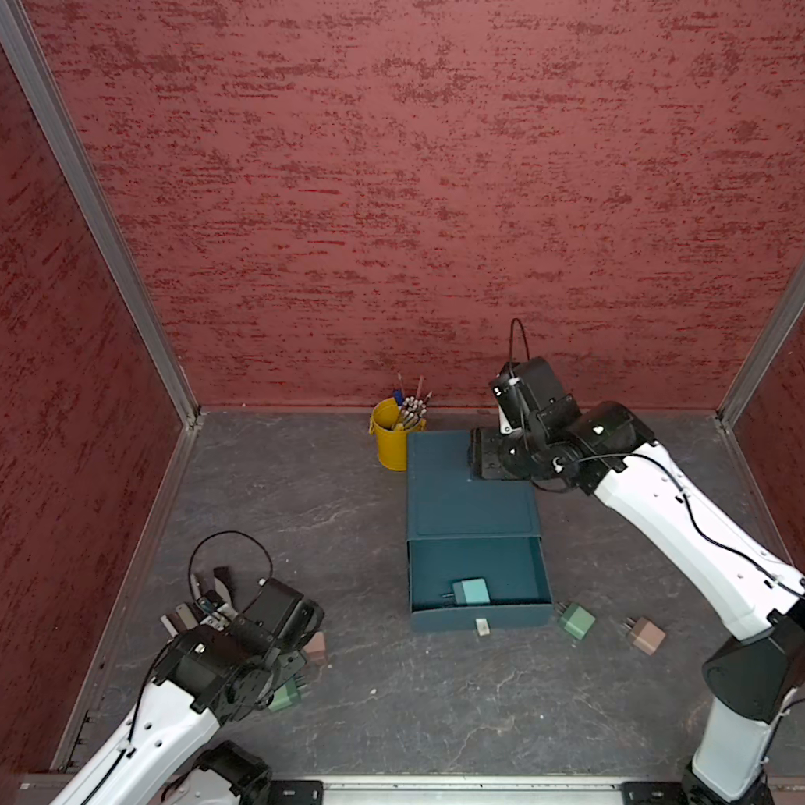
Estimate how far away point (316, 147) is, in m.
0.842
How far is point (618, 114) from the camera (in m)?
0.809
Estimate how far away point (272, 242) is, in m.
0.966
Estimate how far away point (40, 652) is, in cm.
80.8
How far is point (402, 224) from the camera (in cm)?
93.8
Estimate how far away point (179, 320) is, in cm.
109.5
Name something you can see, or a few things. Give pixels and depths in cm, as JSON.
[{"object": "pens in bucket", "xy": [414, 409], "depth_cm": 100.4}]
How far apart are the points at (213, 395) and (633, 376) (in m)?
0.912
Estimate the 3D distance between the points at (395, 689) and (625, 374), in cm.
78.3
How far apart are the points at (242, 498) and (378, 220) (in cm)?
56.8
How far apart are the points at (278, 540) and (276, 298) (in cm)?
45.1
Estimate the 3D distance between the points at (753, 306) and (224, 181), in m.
0.965
